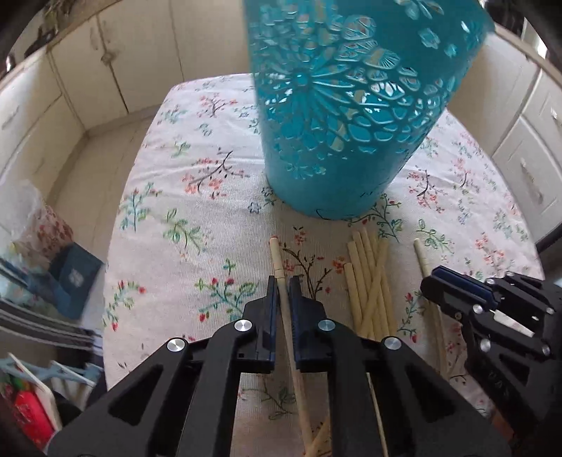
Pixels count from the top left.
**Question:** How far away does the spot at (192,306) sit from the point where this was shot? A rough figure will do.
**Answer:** 12 centimetres

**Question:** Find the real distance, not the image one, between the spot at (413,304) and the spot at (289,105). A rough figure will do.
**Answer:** 15 centimetres

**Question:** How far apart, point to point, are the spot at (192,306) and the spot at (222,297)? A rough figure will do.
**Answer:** 2 centimetres

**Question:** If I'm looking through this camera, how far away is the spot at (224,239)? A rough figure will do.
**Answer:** 14 centimetres

